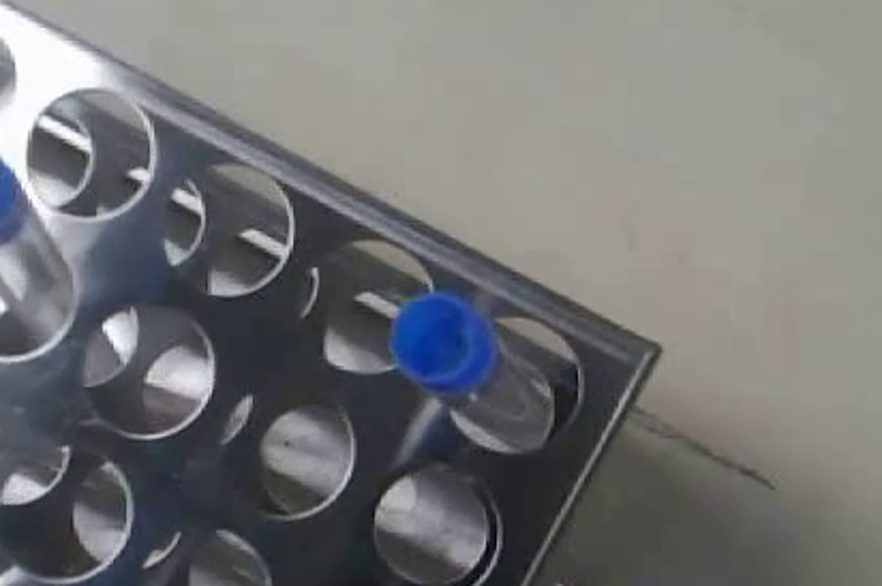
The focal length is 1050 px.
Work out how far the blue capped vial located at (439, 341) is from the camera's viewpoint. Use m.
0.132 meters
